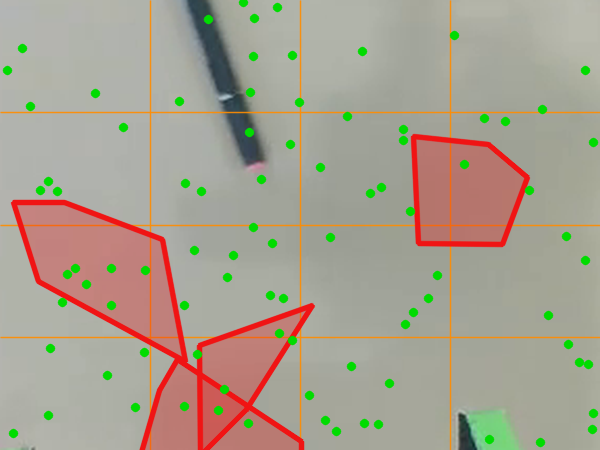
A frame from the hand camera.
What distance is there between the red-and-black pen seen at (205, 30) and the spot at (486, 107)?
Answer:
Estimated: 12.9 centimetres.
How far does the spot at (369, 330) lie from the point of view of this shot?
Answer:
The camera is 35.5 centimetres from the spot at (369, 330).
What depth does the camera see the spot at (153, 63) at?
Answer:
Close to 34.5 centimetres.
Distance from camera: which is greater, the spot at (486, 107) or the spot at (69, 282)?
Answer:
The spot at (69, 282) is more distant.
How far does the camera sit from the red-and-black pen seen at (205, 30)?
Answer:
It's about 32.8 centimetres away.
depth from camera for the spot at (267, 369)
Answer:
About 36.7 centimetres.
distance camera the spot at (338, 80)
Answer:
It's about 33.3 centimetres away.
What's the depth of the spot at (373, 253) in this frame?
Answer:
34.6 centimetres.
